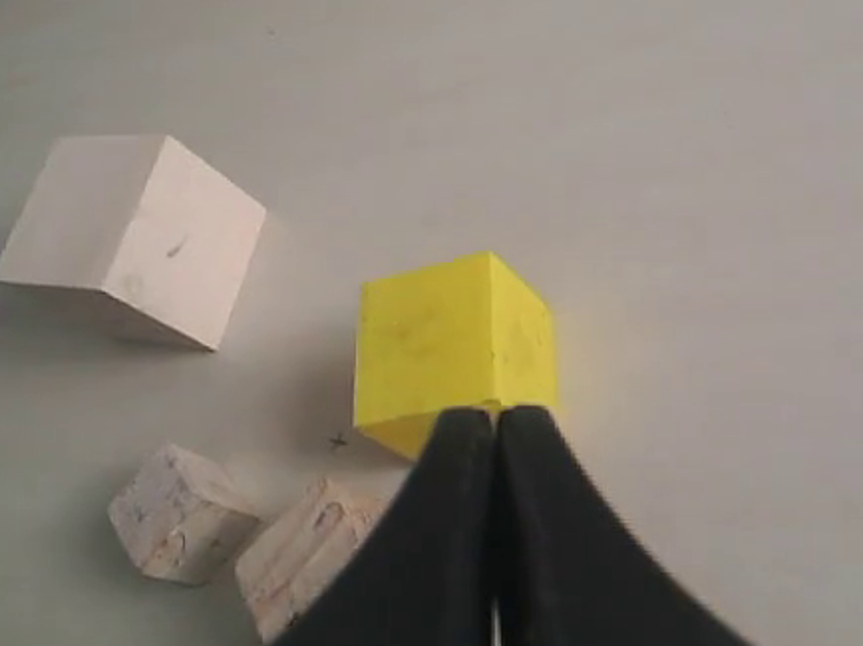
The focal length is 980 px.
### Which side of centre would the base cube at x=134, y=231 appear on in a copy of this photo wrongly mirrored left-to-right once, right or left?
Right.

### Would shifting the base cube at x=134, y=231 a little to the right in the picture bring it closer to the yellow cube at x=452, y=334 there?
Yes.

### Nudge the yellow cube at x=452, y=334 a little rightward in the picture: are the smallest cube at x=181, y=519 and the yellow cube at x=452, y=334 then closer together or further apart?
Further apart.

### Left or right: which direction should I push the smallest cube at x=181, y=519 to close its gap with the photo's centre line?
Right.

